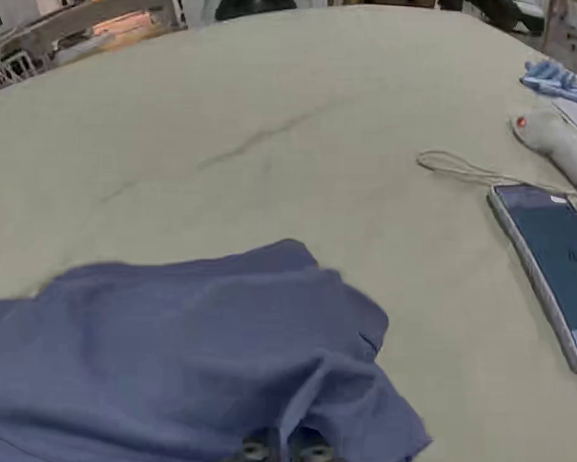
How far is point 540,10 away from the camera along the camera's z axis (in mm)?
2848

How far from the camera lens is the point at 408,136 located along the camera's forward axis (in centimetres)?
34.1

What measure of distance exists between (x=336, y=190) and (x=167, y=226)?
137 millimetres

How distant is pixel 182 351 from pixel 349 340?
89 mm

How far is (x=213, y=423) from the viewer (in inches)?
6.34

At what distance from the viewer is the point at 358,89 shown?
43.8 centimetres

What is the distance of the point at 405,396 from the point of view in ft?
0.53

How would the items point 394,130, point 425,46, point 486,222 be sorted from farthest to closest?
point 425,46, point 394,130, point 486,222

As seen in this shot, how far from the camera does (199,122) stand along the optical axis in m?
0.41

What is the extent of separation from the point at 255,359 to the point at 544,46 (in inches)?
115.83

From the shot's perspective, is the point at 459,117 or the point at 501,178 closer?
the point at 501,178

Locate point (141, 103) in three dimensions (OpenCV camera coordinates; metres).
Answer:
(-0.216, -0.195, 0.488)

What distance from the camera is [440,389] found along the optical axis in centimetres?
16.3

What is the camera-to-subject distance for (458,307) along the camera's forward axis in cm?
19.7

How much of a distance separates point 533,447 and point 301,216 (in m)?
0.21

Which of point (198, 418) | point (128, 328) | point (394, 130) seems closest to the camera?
point (198, 418)

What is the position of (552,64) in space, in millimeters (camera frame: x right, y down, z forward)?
(454, -305, 477)

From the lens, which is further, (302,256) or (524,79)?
(524,79)

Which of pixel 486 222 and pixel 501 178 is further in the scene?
pixel 501 178

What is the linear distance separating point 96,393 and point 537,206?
12.99 inches

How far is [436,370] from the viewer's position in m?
0.17

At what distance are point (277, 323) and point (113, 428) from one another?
112 mm

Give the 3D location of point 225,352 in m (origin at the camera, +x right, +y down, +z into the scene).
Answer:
(-0.032, 0.060, 0.170)
